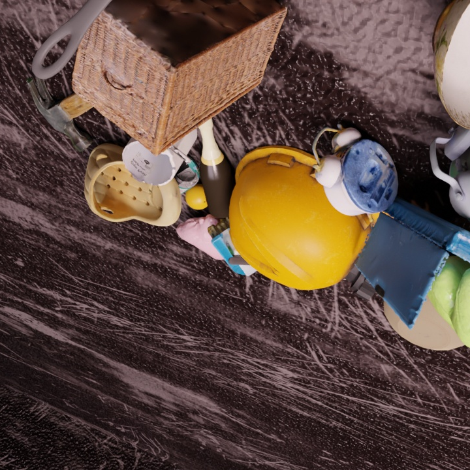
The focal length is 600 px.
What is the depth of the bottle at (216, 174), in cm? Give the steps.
Edges: (202, 123), (227, 217)
Physical span ≈ 13.9 cm
Span in pixels = sqrt((227 - 202)^2 + (217 - 123)^2) = 97 px
Distance = focal length * physical span / span in pixels = 600 * 13.9 / 97 = 86.0 cm
